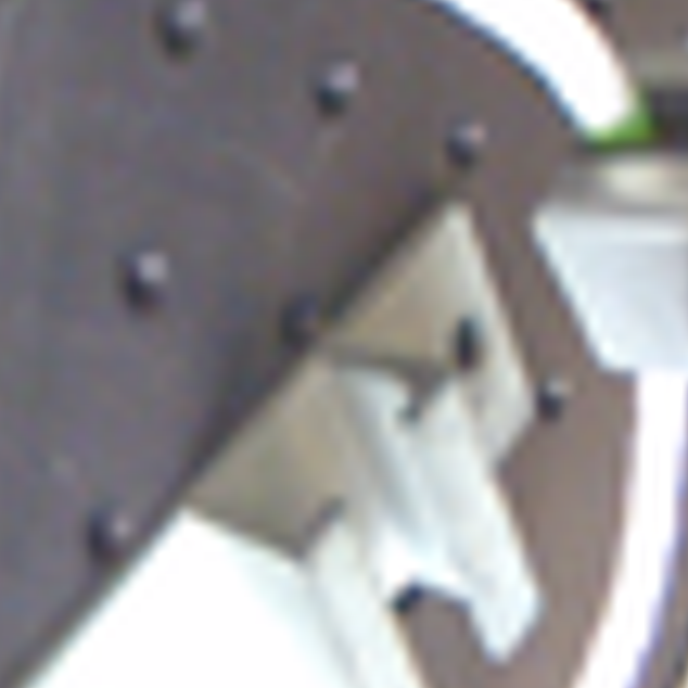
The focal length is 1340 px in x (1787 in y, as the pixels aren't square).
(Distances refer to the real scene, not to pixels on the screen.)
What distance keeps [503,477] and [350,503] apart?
1.23 inches

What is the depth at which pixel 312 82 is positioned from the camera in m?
0.178

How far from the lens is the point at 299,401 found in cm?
17.5

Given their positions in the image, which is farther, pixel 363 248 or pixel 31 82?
pixel 363 248

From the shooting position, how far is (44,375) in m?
0.156

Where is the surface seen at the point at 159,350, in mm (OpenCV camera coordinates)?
(-23, 1, 166)

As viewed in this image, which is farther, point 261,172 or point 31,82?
point 261,172

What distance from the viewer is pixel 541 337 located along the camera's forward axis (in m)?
0.206

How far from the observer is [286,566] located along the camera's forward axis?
0.504ft

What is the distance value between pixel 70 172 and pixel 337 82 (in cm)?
4.2

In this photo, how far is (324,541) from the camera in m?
0.151

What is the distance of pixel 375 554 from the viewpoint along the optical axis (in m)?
0.185

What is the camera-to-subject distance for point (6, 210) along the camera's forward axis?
0.152 metres

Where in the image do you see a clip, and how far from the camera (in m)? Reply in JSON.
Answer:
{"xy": [312, 566], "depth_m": 0.151}

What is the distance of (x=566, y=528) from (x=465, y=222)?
0.044 meters

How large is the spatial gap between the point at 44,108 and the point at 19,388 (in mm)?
25

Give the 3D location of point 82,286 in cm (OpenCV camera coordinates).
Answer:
(-3.1, -0.5, 15.9)
